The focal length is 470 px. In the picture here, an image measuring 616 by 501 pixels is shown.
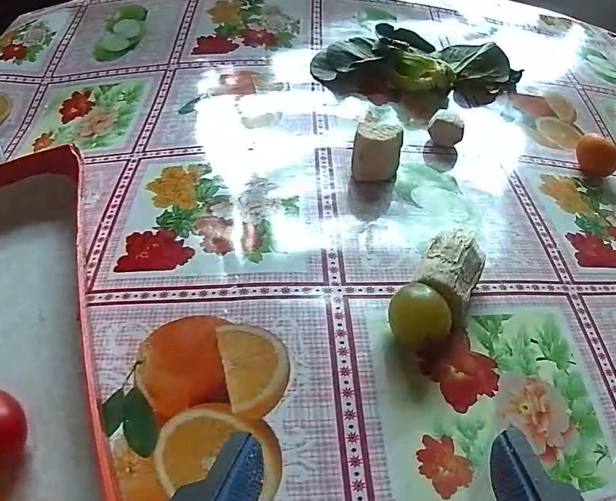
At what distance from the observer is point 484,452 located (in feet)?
0.511

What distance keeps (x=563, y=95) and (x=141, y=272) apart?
0.384 meters

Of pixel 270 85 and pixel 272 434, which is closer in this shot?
pixel 272 434

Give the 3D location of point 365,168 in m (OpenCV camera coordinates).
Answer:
(0.032, -0.048, 0.267)

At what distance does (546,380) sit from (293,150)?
203 mm

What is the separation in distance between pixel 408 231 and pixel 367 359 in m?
0.085

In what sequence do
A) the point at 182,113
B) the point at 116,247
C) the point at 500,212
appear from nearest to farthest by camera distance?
1. the point at 116,247
2. the point at 500,212
3. the point at 182,113

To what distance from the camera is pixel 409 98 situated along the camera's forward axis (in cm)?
35.3

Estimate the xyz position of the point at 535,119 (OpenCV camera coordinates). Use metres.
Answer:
(0.185, -0.116, 0.349)

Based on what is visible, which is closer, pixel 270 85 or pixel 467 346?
pixel 467 346

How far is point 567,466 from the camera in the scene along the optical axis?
148 mm

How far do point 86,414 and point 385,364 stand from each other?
0.124m

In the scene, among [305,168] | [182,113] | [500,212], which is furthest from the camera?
[182,113]

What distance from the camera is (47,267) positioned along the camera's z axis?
221 mm

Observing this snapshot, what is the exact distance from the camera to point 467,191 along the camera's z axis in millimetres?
274

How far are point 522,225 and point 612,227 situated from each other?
0.073 meters

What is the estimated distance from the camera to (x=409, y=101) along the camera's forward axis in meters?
0.352

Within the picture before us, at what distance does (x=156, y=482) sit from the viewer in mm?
148

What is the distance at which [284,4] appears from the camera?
43.1 cm

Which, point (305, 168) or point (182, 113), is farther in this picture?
point (182, 113)

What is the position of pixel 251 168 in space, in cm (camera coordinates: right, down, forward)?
(-3.5, -5.0, 28.3)

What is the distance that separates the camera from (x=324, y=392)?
0.176 m

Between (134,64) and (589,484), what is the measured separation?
1.451 ft
